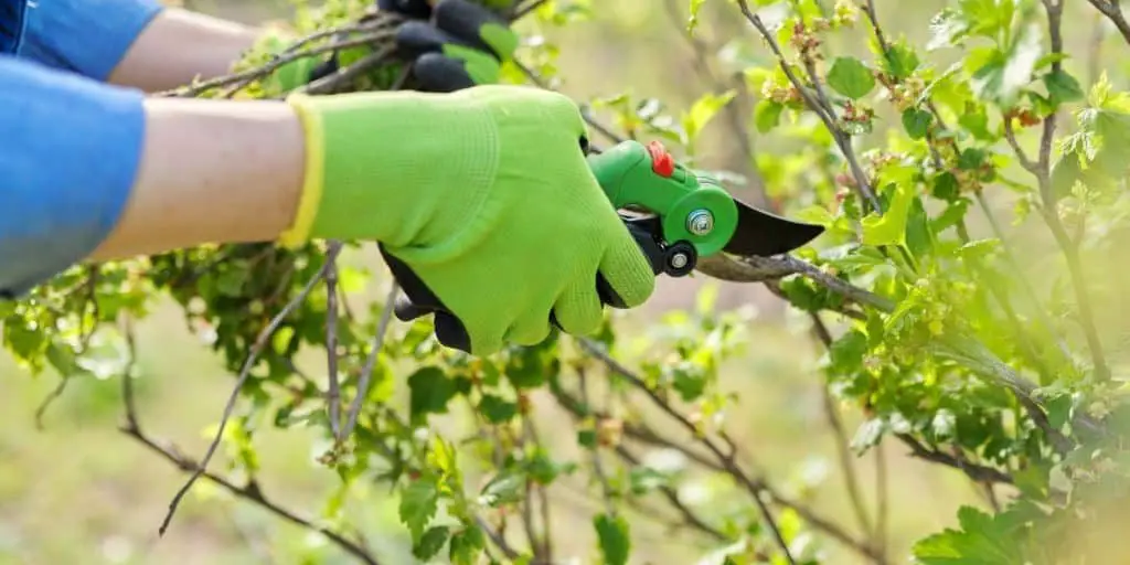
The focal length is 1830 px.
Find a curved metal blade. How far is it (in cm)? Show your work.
Position in the image: (767, 233)
Opposite edges: (734, 232), (821, 233)
Span in the image = sqrt((821 - 734)**2 + (233 - 232)**2) = 87 px
Real span ~ 4.3 cm
Distance from the camera = focal length * real span / span in the image = 1830 * 4.3 / 87 = 90.4 cm
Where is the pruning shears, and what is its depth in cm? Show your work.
Position in the image: (686, 210)
Opposite edges: (589, 166), (799, 246)
Span in the image = sqrt((799 - 589)**2 + (246 - 166)**2) = 225 px
Real span ~ 10.8 cm
Distance from the camera = focal length * real span / span in the image = 1830 * 10.8 / 225 = 87.8 cm
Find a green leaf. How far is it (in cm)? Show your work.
Position in the image: (1006, 68)
Opposite edges: (981, 97), (1038, 32)
Span in the image = sqrt((1038 - 981)**2 + (97 - 32)**2) = 86 px
Real span ~ 3.7 cm
Distance from the camera = focal length * real span / span in the image = 1830 * 3.7 / 86 = 78.7 cm
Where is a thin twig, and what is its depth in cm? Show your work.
Position in the image: (244, 379)
Opposite edges: (158, 530), (330, 249)
Span in the image = sqrt((330 - 158)**2 + (530 - 249)**2) = 329 px
Real span ~ 16.4 cm
Distance from the camera = focal length * real span / span in the image = 1830 * 16.4 / 329 = 91.2 cm
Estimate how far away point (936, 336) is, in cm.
84.4
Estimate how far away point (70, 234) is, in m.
0.75
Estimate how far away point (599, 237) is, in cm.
84.3
